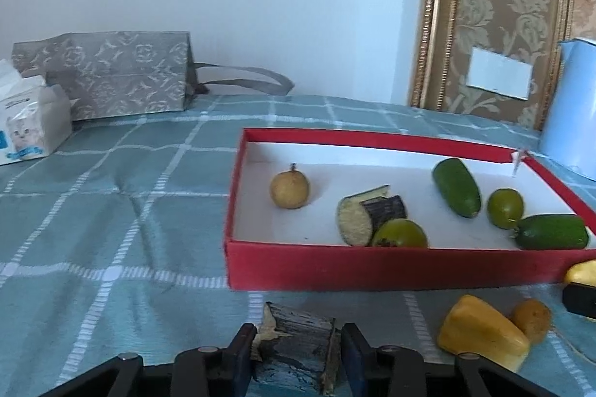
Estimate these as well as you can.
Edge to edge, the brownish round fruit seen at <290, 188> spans one inch.
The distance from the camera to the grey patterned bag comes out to seventeen inches.
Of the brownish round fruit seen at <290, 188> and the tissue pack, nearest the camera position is the brownish round fruit.
